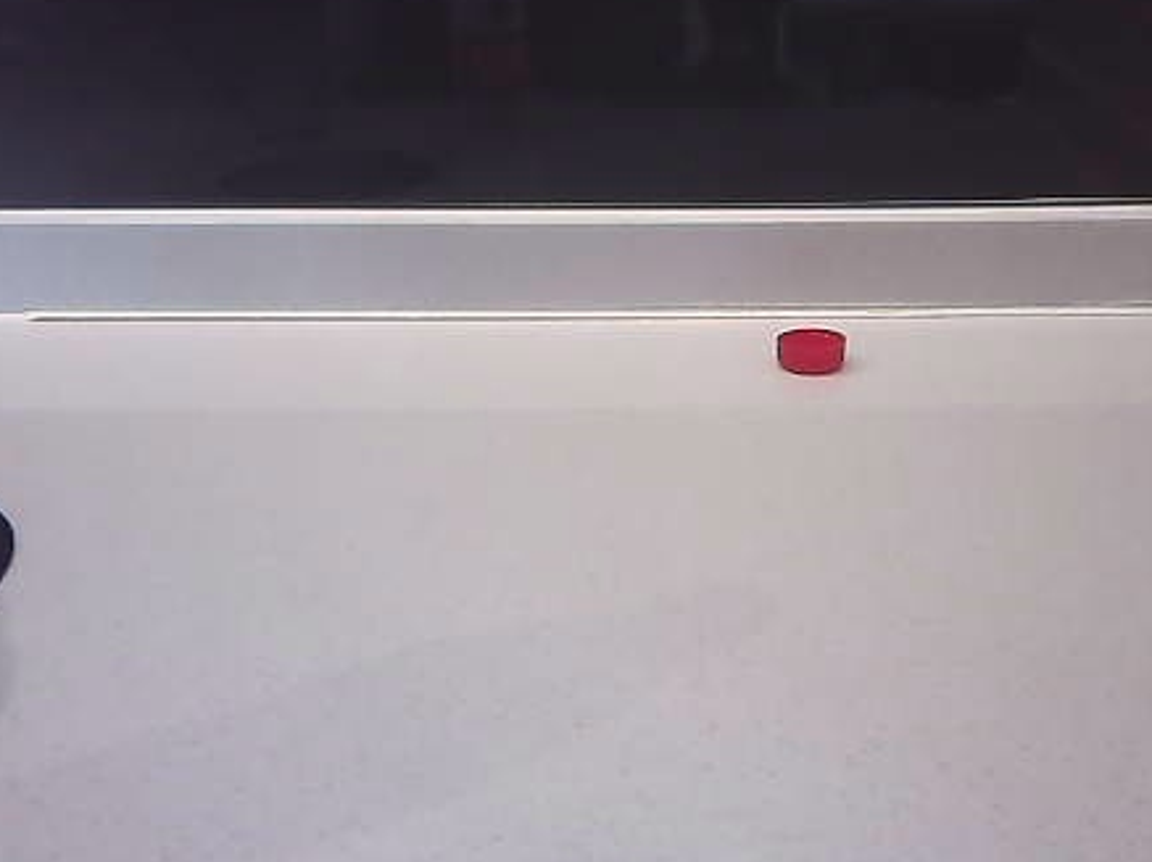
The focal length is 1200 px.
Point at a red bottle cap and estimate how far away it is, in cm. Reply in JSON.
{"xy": [815, 349], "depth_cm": 57.2}
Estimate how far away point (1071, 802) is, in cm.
28.9
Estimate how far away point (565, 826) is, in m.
0.28
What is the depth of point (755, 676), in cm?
33.7
